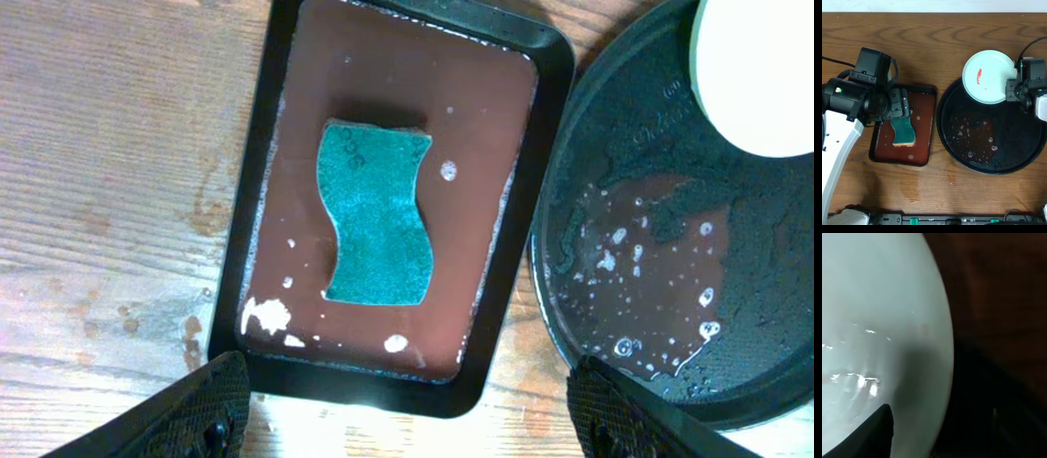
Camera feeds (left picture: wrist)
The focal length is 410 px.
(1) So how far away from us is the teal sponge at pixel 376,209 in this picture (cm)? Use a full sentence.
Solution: From the lens, the teal sponge at pixel 376,209 is about 26.8 centimetres away.
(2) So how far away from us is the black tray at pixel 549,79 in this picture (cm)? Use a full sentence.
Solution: From the lens, the black tray at pixel 549,79 is about 29.0 centimetres away.
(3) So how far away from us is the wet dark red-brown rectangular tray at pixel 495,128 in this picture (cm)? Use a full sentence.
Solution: From the lens, the wet dark red-brown rectangular tray at pixel 495,128 is about 29.8 centimetres away.
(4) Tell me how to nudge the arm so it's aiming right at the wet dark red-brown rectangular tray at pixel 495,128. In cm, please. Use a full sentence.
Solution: The horizontal and vertical correction to target the wet dark red-brown rectangular tray at pixel 495,128 is 6.2 centimetres right and 0.7 centimetres up.
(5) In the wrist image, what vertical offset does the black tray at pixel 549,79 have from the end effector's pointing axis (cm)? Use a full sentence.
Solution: In the eye-in-hand camera, the up/down gap between the gripper's aim and the black tray at pixel 549,79 is 4.0 centimetres up.
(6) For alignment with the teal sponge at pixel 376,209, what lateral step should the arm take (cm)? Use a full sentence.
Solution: The left-right offset of the teal sponge at pixel 376,209 with respect to the end effector is 2.2 centimetres left.
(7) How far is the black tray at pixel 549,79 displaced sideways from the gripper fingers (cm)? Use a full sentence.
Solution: The lateral move that lines the hand up with the black tray at pixel 549,79 is 9.9 centimetres right.
